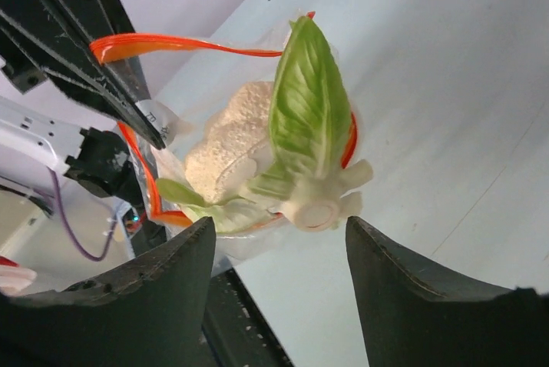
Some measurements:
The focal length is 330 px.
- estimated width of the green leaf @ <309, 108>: 4 centimetres
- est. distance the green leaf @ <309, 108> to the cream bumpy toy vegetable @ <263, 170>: 4 centimetres
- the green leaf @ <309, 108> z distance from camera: 16 centimetres
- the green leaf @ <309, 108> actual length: 7 centimetres
